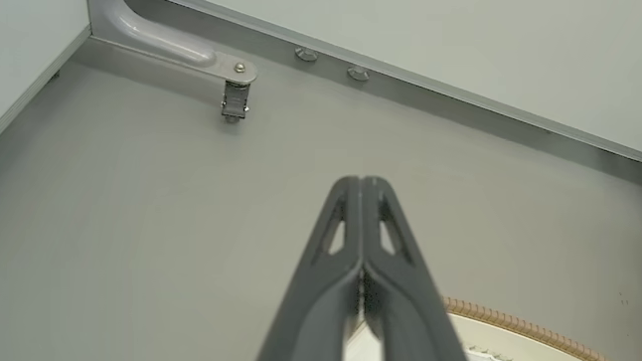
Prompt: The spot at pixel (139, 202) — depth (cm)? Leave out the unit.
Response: 56.6

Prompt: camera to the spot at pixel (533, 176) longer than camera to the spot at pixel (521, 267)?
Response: Yep

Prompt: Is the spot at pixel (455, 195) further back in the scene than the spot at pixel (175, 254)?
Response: Yep

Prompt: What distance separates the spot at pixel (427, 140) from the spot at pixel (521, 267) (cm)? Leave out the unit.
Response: 23.6

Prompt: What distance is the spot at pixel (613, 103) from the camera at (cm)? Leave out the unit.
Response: 70.0

